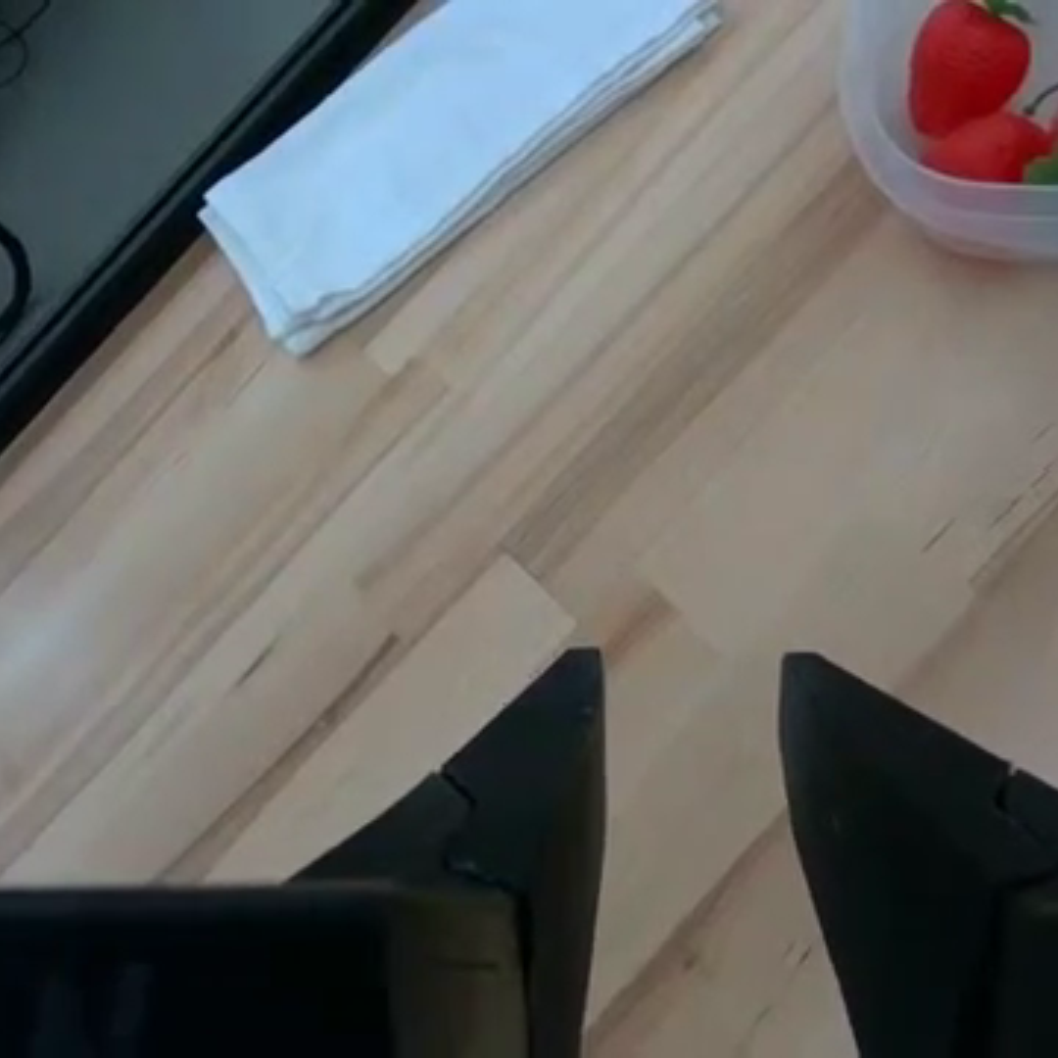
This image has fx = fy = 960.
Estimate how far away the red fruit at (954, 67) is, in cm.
30.9
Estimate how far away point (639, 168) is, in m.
0.384
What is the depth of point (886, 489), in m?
0.307
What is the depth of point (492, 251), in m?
0.396
